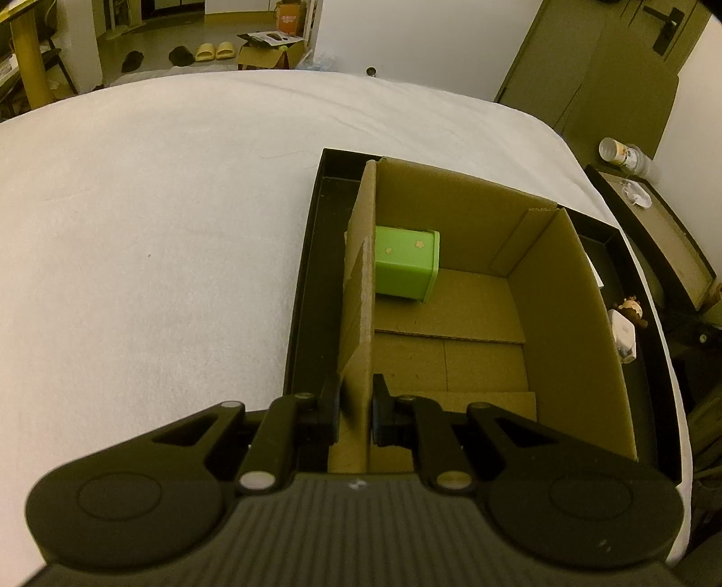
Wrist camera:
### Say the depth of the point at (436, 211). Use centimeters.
23.7 cm

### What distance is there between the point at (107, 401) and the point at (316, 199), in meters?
0.246 m

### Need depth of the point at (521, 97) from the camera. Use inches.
47.3 in

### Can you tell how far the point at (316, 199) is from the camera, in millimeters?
300 mm

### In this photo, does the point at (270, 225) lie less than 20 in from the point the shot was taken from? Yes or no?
yes

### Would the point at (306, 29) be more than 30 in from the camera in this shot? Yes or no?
yes

